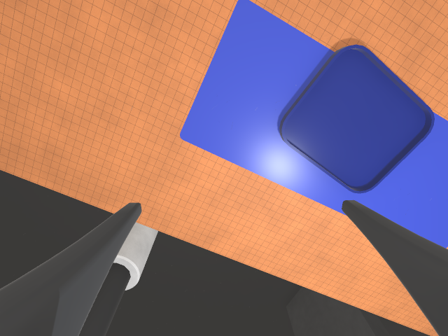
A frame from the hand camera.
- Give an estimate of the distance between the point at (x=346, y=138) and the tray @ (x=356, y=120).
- Approx. 3.2 cm
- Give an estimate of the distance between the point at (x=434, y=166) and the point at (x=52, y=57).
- Approx. 62.3 cm
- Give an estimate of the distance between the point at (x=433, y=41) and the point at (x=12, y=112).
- Approx. 62.3 cm
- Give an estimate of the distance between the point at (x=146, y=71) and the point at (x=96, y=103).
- Approx. 9.1 cm
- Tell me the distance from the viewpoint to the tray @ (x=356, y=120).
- Approx. 37.0 cm
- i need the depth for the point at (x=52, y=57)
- Approx. 33.2 cm
